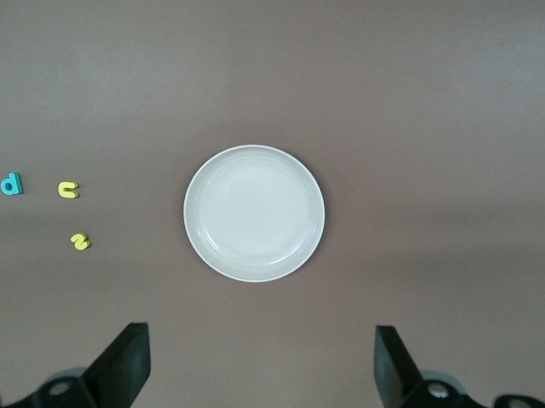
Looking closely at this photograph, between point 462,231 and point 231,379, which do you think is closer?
point 462,231

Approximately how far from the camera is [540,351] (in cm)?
57.3

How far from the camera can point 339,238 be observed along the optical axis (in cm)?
56.4

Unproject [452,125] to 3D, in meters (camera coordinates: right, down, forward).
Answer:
(0.252, -0.110, 0.521)

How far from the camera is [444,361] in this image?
58.9 cm

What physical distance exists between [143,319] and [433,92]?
549mm

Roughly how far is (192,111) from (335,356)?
42.8 cm

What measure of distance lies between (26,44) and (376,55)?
1.590 feet

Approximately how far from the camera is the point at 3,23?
0.54m

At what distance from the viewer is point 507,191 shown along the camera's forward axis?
0.53 meters

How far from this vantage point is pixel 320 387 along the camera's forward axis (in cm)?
61.2

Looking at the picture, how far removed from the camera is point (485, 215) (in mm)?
542

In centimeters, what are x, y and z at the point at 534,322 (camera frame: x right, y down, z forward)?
(40.0, 18.1, 56.6)

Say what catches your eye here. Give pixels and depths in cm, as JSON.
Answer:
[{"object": "empty beige plate", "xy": [256, 213], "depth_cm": 56.0}]

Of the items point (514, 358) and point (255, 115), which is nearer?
point (255, 115)

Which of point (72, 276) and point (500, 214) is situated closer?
point (500, 214)

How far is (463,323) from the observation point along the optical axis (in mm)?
575

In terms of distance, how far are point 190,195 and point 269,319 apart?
0.738ft
